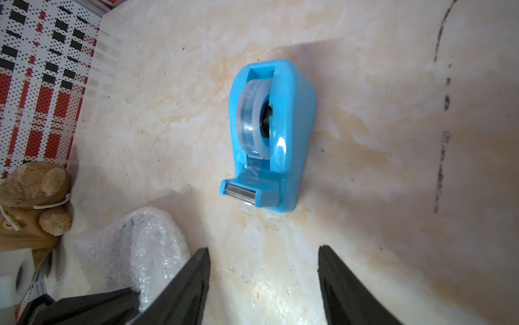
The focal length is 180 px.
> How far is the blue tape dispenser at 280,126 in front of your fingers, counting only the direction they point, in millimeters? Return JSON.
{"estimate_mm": 48}
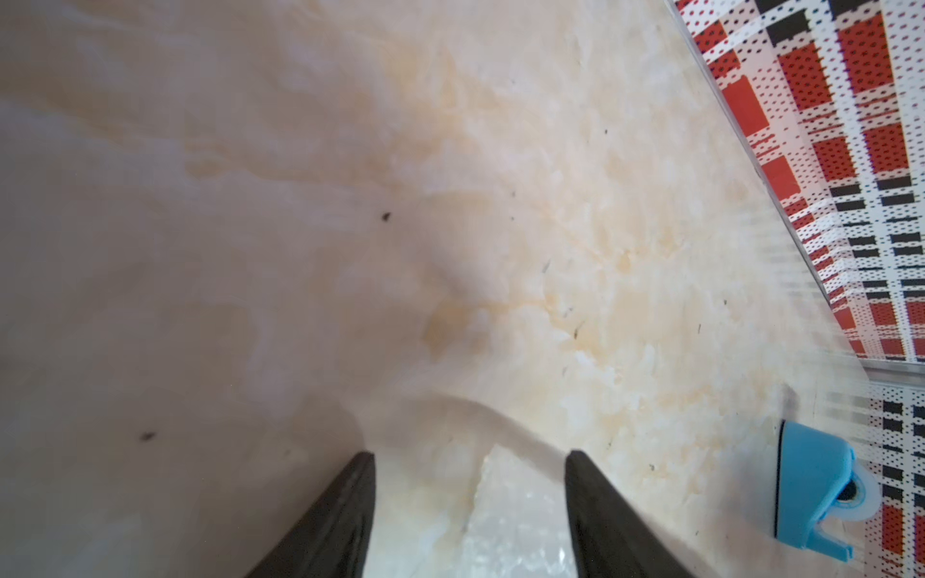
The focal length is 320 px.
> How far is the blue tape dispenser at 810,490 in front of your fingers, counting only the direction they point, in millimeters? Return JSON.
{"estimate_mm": 113}
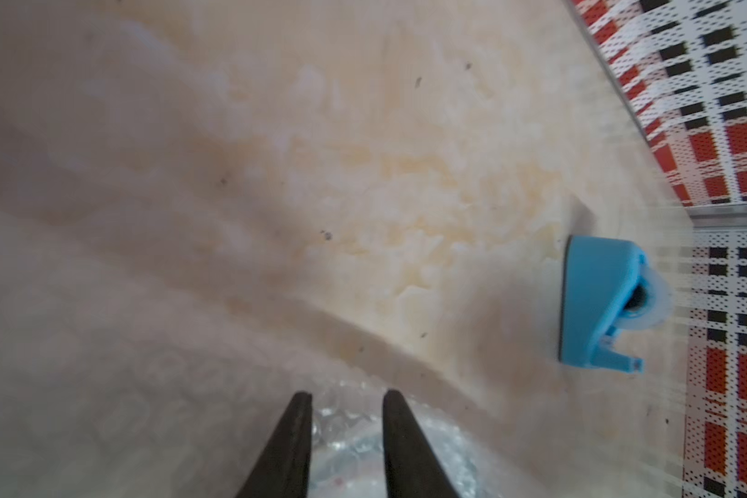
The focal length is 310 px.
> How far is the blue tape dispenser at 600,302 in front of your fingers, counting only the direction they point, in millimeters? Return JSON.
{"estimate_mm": 121}
